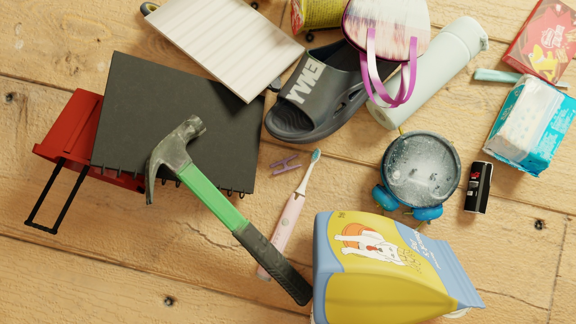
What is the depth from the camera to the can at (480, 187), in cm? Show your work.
Edges: (483, 161), (474, 213)
Actual span across the view ≈ 8.2 cm
Apparent span = sqrt((483 - 474)^2 + (213 - 161)^2) = 53 px
Focal length ≈ 410 px
Depth = focal length * actual span / apparent span = 410 * 8.2 / 53 = 63.4 cm
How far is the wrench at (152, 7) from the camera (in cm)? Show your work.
Edges: (141, 4), (281, 86)
Actual span across the view ≈ 25.8 cm
Apparent span = sqrt((281 - 141)^2 + (86 - 4)^2) = 162 px
Depth = focal length * actual span / apparent span = 410 * 25.8 / 162 = 65.3 cm
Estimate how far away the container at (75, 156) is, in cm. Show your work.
Edges: (27, 225), (138, 174)
Actual span across the view ≈ 18.0 cm
Apparent span = sqrt((138 - 27)^2 + (225 - 174)^2) = 122 px
Depth = focal length * actual span / apparent span = 410 * 18.0 / 122 = 60.5 cm
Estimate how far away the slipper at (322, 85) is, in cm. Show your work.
Edges: (346, 40), (280, 140)
Actual span across the view ≈ 18.0 cm
Apparent span = sqrt((346 - 280)^2 + (140 - 40)^2) = 120 px
Depth = focal length * actual span / apparent span = 410 * 18.0 / 120 = 61.5 cm
